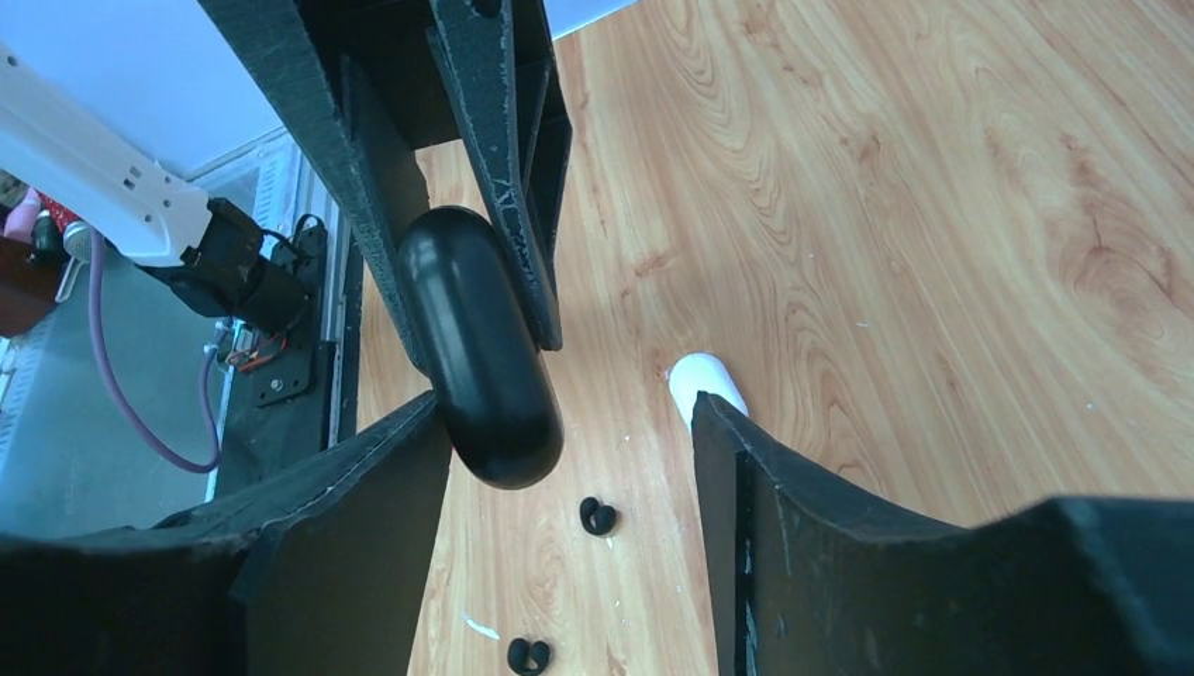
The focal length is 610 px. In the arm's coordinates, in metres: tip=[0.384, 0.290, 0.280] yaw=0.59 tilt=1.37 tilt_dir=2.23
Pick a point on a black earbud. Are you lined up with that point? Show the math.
Black earbud: at (599, 514)
Where the gripper would land if lowered vertically: (566, 407)
Gap right in the picture ≈ -0.077 m, ignoring height (the point only appears right of the landing spot because of the viewpoint)
Gap up in the picture ≈ 0.027 m, ignoring height (the point only appears below the landing spot because of the viewpoint)
Picture right, in the arm's axes = (cos(yaw), sin(yaw)) = (cos(0.59), sin(0.59)) = (0.831, 0.556)
Picture up, in the arm's axes = (-sin(yaw), cos(yaw)) = (-0.556, 0.831)
Move = gap right × picture right + gap up × picture up = -0.077 × (0.831, 0.556) + 0.027 × (-0.556, 0.831) = (-0.079, -0.020) m
New position = tip + move = (0.384, 0.290) + (-0.079, -0.020) = (0.305, 0.270) m
Length of the move = √((-0.079)² + (-0.020)²) = 0.081 m
Lined up (within 0.02 m)? 0.081 ≥ 0.02, so no
